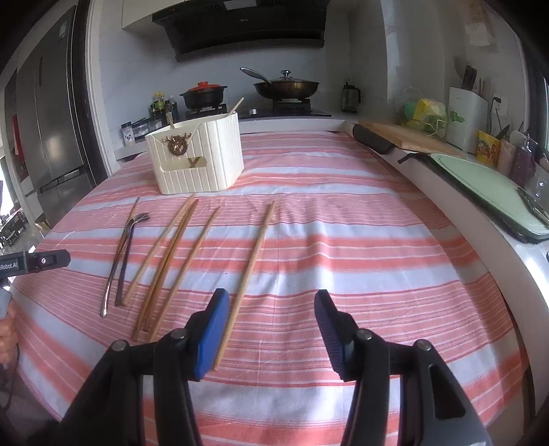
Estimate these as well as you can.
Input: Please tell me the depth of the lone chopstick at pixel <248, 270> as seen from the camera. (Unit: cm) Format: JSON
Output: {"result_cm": 20.6}
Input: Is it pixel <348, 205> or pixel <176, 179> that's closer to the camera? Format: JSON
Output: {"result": "pixel <348, 205>"}
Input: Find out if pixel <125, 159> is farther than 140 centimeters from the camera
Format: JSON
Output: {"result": false}
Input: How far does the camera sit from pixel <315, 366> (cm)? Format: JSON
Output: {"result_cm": 12.5}
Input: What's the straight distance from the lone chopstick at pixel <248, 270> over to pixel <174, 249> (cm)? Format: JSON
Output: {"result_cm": 10.3}
